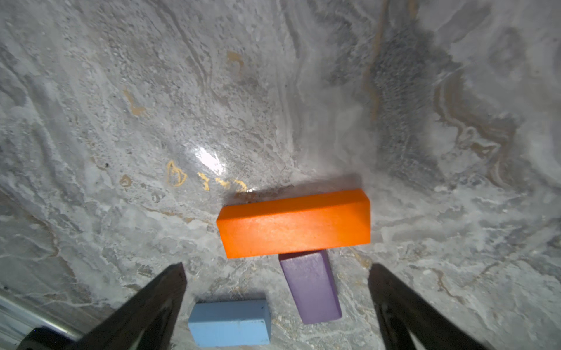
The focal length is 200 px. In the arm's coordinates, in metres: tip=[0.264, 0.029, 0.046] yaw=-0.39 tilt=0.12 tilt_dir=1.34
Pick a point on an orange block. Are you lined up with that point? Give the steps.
Orange block: at (293, 222)
Where the gripper would land: (277, 238)
Error right in the image ≈ 0.010 m
Error up in the image ≈ 0.010 m
Image right, in the arm's axes = (cos(yaw), sin(yaw)) = (cos(-0.39), sin(-0.39)) = (0.925, -0.380)
Image up, in the arm's axes = (-sin(yaw), cos(yaw)) = (0.380, 0.925)
Move = error right × image right + error up × image up = 0.010 × (0.925, -0.380) + 0.010 × (0.380, 0.925) = (0.013, 0.005) m
Goal = tip + move = (0.264, 0.029) + (0.013, 0.005) = (0.277, 0.034) m
Distance to move = √(0.013² + 0.005²) = 0.014 m
Lined up (within 0.02 m)? 0.014 < 0.02, so yes
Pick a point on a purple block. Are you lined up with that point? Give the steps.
Purple block: at (309, 288)
Where the gripper would land: (277, 238)
Error right in the image ≈ 0.023 m
Error up in the image ≈ -0.039 m
Image right, in the arm's axes = (cos(yaw), sin(yaw)) = (cos(-0.39), sin(-0.39)) = (0.925, -0.380)
Image up, in the arm's axes = (-sin(yaw), cos(yaw)) = (0.380, 0.925)
Move = error right × image right + error up × image up = 0.023 × (0.925, -0.380) + (-0.039) × (0.380, 0.925) = (0.006, -0.045) m
Goal = tip + move = (0.264, 0.029) + (0.006, -0.045) = (0.270, -0.016) m
Distance to move = √(0.006² + (-0.045)²) = 0.045 m
Lined up (within 0.02 m)? 0.045 ≥ 0.02, so no
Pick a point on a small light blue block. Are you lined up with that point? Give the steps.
Small light blue block: at (229, 323)
Where the gripper would land: (277, 238)
Error right in the image ≈ -0.037 m
Error up in the image ≈ -0.079 m
Image right, in the arm's axes = (cos(yaw), sin(yaw)) = (cos(-0.39), sin(-0.39)) = (0.925, -0.380)
Image up, in the arm's axes = (-sin(yaw), cos(yaw)) = (0.380, 0.925)
Move = error right × image right + error up × image up = -0.037 × (0.925, -0.380) + (-0.079) × (0.380, 0.925) = (-0.064, -0.059) m
Goal = tip + move = (0.264, 0.029) + (-0.064, -0.059) = (0.200, -0.030) m
Distance to move = √((-0.064)² + (-0.059)²) = 0.087 m
Lined up (within 0.02 m)? 0.087 ≥ 0.02, so no
